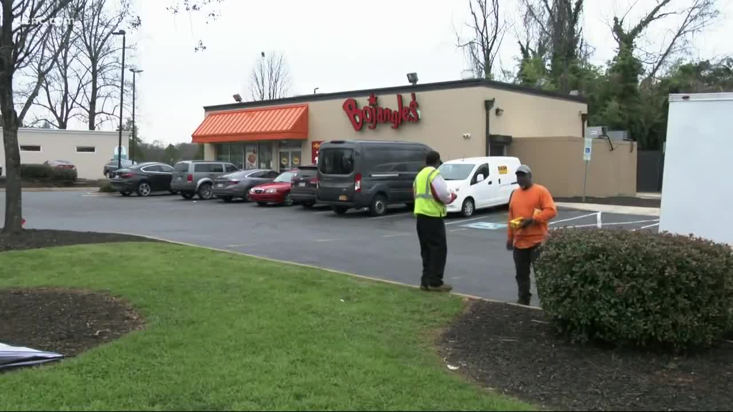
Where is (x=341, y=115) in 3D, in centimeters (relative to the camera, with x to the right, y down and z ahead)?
(-114, -402, 3033)

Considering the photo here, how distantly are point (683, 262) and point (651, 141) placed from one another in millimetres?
34313

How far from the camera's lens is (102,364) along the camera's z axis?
17.1 feet

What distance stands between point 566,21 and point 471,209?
3084 centimetres

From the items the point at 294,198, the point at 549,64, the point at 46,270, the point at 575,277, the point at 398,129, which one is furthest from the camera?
the point at 549,64

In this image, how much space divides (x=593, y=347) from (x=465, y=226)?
12381 mm

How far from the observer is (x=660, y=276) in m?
5.39

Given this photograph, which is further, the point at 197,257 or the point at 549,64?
the point at 549,64

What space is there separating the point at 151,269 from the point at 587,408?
644 cm

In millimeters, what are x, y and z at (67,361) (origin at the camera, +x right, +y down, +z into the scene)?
(-2359, 1228, 5375)

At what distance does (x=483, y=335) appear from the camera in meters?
6.23

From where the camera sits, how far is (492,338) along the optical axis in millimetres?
6125

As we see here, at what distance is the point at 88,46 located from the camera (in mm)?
29172

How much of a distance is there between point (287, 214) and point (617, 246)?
16.5m

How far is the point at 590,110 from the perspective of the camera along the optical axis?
3784 centimetres

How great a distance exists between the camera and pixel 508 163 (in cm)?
2228

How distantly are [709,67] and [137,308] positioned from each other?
139ft

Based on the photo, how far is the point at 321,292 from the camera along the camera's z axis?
775cm

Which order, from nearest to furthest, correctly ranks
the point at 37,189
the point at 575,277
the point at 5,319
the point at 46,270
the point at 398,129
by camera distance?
the point at 575,277 < the point at 5,319 < the point at 46,270 < the point at 398,129 < the point at 37,189

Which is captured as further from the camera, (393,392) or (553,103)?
(553,103)

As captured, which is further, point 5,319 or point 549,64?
point 549,64

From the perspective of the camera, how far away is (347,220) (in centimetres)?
1980

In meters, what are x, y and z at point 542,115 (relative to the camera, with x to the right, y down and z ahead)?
(7.47, -3.86, 28.95)
